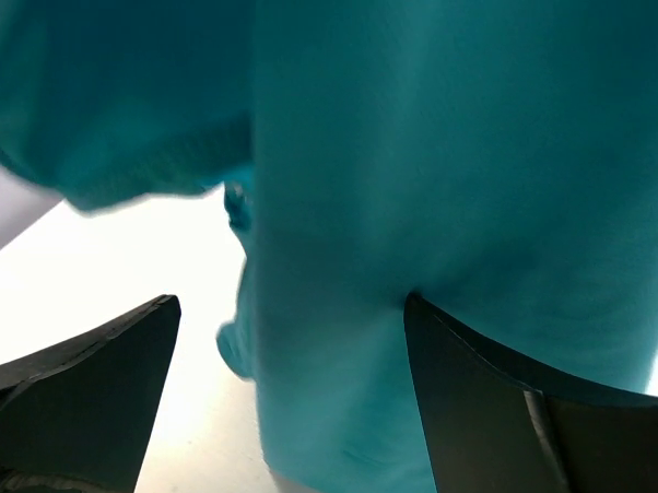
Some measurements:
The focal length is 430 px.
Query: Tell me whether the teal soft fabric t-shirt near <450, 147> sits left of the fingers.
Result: Nope
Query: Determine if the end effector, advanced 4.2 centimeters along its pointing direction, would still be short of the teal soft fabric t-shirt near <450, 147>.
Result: Nope
